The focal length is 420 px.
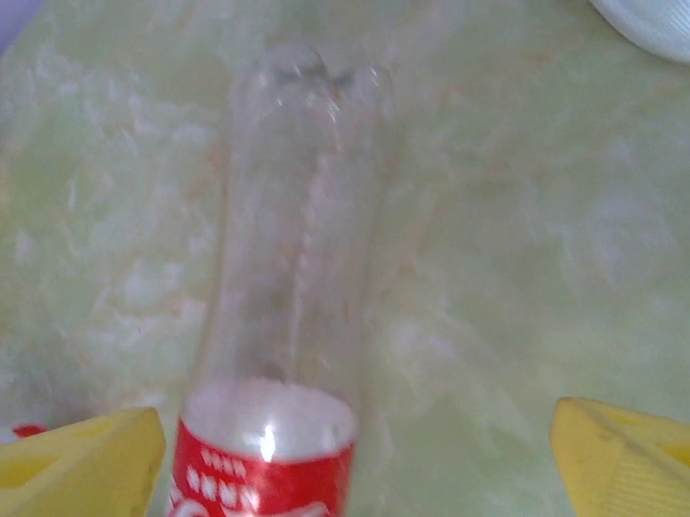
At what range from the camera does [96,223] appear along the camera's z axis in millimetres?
226

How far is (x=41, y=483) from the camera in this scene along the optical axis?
0.062 metres

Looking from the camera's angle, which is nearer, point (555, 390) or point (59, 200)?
point (555, 390)

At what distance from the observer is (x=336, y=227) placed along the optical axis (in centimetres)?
17.4

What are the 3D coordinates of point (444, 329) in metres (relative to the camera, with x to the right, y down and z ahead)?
(0.036, 0.026, 0.157)

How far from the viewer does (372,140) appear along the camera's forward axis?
16.9 centimetres

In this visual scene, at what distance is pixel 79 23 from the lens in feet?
0.771

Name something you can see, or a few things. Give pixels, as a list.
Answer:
- clear red-labelled bottle [271, 451]

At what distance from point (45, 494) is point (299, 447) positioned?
7.0 centimetres

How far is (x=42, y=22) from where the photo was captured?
24.7 cm

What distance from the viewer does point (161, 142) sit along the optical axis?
0.690ft

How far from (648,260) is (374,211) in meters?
0.094

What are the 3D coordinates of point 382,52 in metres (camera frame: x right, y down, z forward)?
(0.014, -0.083, 0.168)

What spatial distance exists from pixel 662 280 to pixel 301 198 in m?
0.133

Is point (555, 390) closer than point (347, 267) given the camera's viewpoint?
Yes

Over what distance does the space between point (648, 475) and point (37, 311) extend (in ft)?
0.956

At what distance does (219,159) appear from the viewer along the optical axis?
0.645ft

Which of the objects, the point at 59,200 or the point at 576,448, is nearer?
the point at 576,448
